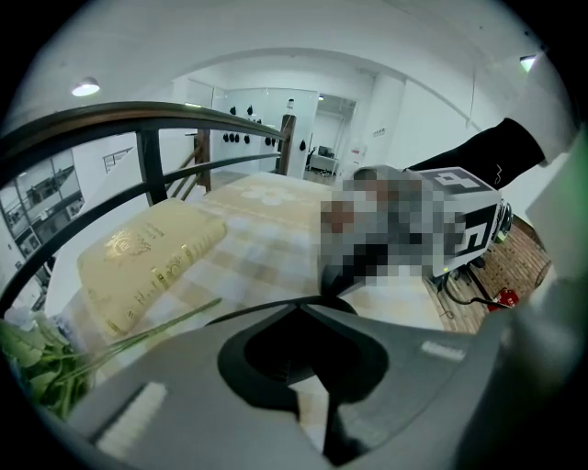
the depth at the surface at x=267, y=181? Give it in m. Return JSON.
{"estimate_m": 0.582}
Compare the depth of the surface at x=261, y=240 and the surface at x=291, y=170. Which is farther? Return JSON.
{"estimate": "surface at x=291, y=170"}
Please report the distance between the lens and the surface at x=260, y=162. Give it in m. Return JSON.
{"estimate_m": 3.391}
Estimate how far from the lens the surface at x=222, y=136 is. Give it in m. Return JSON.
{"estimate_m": 3.111}
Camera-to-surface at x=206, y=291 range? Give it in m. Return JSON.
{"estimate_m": 0.152}
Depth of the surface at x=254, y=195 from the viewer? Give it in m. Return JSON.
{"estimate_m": 0.428}
